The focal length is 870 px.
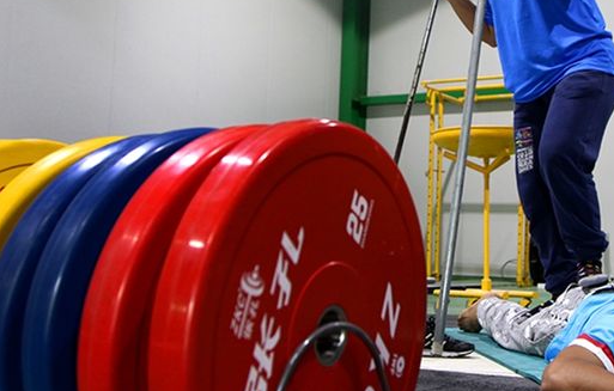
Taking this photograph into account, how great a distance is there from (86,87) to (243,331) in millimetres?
6154

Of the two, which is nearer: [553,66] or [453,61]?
[553,66]

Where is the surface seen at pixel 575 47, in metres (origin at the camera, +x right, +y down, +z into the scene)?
(0.92, -0.51, 2.98)

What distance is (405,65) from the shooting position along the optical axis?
935cm

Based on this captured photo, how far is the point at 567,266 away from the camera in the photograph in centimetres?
308

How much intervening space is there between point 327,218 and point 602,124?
2.21 m

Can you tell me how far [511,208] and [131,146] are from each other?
7.61 metres

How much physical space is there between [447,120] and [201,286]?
8.43m

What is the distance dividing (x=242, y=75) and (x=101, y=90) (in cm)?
178

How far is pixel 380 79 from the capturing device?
9.55 metres

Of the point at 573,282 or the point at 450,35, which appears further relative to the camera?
the point at 450,35

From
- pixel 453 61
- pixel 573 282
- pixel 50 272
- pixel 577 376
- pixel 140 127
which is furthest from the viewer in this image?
pixel 453 61

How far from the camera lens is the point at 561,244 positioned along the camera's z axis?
314cm

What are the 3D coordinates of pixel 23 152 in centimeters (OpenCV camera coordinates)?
(-43, -6, 132)

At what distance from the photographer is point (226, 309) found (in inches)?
33.8

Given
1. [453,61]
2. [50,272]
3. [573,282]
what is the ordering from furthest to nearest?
[453,61], [573,282], [50,272]

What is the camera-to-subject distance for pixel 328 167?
101 centimetres

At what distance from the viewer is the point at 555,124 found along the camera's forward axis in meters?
2.93

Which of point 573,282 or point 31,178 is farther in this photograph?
point 573,282

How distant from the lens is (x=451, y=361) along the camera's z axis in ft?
8.90

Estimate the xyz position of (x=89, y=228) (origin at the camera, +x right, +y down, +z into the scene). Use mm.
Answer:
(-234, 36, 938)

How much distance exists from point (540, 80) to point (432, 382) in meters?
1.32

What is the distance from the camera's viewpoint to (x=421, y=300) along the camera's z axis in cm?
120
